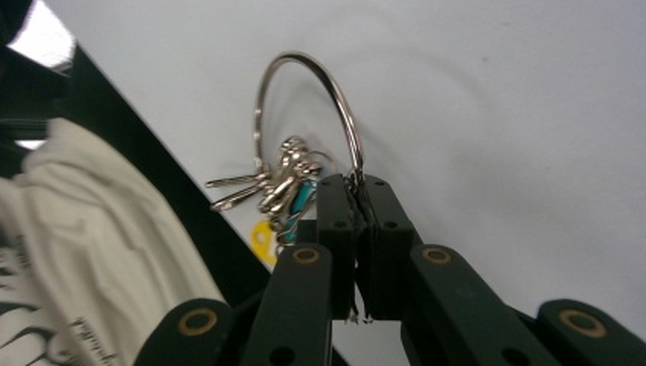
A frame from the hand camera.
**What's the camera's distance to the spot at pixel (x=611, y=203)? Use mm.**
It's roughly 114 mm from the lens.

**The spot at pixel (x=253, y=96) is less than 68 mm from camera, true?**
no

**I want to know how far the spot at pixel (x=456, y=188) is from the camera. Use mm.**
It's roughly 135 mm from the lens.

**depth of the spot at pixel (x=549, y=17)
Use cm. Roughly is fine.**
The camera is 11 cm from the spot at pixel (x=549, y=17).

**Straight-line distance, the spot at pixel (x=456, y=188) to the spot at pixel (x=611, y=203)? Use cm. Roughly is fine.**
I'd say 5 cm.

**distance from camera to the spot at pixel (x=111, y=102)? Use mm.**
The camera is 314 mm from the spot at pixel (x=111, y=102).

